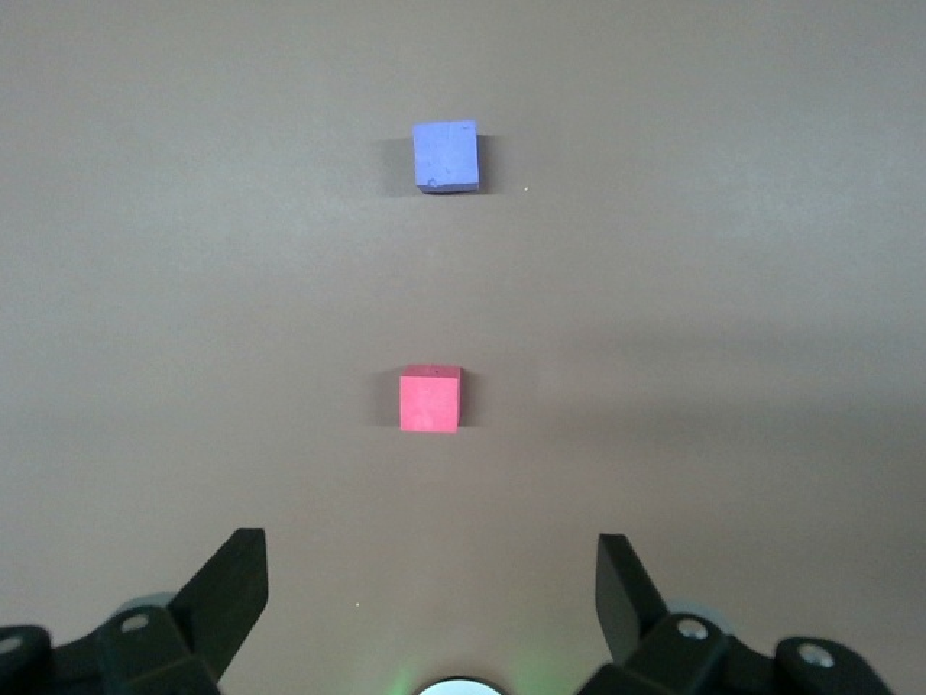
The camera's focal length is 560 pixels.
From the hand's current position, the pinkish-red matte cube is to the left.
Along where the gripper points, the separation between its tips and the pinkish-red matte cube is 16.4 inches.
